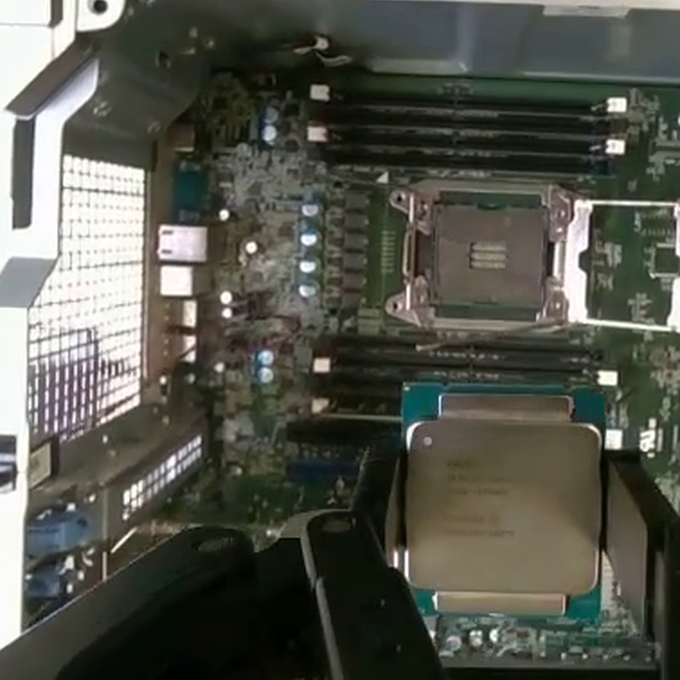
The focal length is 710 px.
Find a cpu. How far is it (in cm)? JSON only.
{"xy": [504, 513], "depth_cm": 15.7}
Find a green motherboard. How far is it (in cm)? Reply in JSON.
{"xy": [679, 324], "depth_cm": 33.7}
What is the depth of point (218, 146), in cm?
36.8
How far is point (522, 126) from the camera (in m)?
0.364
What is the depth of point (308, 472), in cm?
37.1
